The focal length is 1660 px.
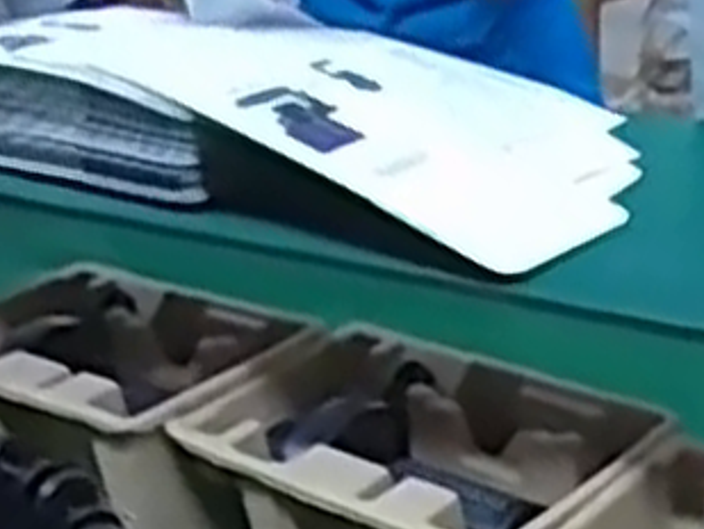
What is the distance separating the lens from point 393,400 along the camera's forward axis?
863 millimetres

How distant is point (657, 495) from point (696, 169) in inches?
25.99

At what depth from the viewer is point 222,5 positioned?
158.4 cm

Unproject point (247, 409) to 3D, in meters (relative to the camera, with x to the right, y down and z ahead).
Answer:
(-0.055, 0.076, 0.877)

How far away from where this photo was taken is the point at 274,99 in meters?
1.39

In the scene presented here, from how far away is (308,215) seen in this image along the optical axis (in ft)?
4.42

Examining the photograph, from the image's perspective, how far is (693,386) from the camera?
118.8 centimetres

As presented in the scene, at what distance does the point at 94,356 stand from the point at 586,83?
3.665ft

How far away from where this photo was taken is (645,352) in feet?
3.89

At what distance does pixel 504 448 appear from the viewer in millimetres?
841

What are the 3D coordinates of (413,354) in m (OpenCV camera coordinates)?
(0.033, 0.048, 0.891)

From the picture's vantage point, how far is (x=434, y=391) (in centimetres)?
84.9

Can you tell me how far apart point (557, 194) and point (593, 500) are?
564 mm

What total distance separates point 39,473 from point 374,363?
1.046 ft

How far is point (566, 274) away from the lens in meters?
1.19

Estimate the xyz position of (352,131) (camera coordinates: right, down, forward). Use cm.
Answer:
(0.1, -10.6, 134.0)

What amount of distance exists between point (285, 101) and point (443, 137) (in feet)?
0.46
